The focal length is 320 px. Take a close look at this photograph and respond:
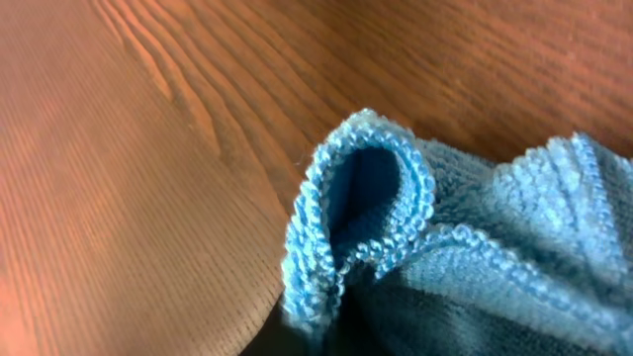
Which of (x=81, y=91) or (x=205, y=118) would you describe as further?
(x=81, y=91)

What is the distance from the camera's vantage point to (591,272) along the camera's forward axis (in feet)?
0.30

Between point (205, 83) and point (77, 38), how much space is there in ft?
0.51

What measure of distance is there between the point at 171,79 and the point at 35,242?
0.15 m

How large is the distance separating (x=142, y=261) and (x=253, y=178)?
0.09 m

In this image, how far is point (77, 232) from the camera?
21.4 centimetres

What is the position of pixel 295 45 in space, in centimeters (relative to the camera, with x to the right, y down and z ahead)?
(-1.0, -7.4, 18.3)

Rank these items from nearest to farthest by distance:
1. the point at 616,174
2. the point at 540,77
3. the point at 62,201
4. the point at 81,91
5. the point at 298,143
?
the point at 616,174 < the point at 540,77 < the point at 298,143 < the point at 62,201 < the point at 81,91

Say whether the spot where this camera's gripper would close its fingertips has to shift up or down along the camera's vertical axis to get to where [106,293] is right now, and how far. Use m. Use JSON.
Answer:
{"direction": "down", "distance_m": 0.036}

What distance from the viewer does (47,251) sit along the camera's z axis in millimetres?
221

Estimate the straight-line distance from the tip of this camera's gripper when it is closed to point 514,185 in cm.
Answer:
7.4

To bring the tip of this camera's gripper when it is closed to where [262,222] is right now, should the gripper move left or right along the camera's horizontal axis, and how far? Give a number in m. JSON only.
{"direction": "left", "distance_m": 0.026}

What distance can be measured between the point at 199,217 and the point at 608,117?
19.3cm

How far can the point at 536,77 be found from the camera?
0.13m

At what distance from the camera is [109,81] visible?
238 mm

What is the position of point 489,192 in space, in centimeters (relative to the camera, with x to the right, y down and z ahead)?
(5.9, 0.5, 10.7)

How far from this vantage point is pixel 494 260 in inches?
3.72

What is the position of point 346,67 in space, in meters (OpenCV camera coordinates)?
(0.017, -0.057, 0.168)

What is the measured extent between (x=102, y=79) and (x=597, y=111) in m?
0.30

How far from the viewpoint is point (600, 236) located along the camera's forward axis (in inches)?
3.62

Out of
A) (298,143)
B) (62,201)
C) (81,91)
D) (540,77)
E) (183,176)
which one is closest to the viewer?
(540,77)

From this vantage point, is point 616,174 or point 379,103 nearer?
point 616,174

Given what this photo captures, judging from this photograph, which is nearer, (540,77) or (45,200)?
(540,77)

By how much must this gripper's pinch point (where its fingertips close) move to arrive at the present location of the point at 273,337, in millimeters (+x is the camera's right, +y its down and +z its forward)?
(-7, -6, -37)

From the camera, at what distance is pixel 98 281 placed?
19.8 cm

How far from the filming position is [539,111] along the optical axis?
0.13 metres
